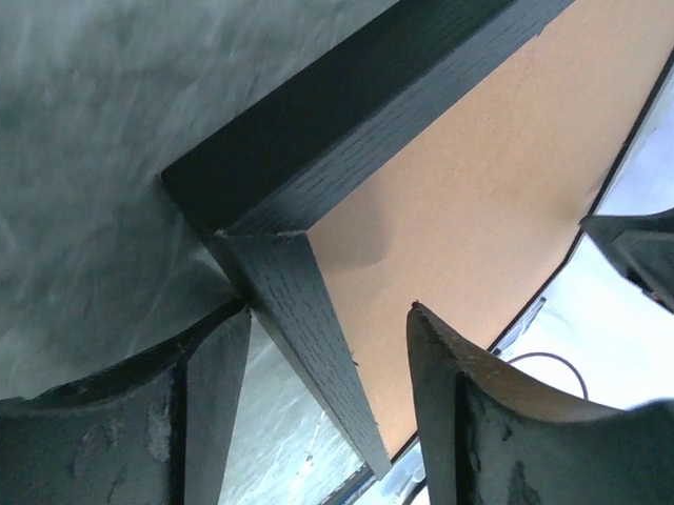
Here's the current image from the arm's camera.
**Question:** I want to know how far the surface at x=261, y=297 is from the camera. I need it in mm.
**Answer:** Estimated at 114 mm.

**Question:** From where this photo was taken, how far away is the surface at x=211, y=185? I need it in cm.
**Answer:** Roughly 9.7 cm from the viewpoint.

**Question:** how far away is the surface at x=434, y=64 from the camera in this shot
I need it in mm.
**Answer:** I'd say 109 mm.

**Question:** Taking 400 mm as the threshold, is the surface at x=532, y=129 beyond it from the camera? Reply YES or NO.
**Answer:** NO

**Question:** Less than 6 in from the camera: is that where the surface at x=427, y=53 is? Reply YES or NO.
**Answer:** YES

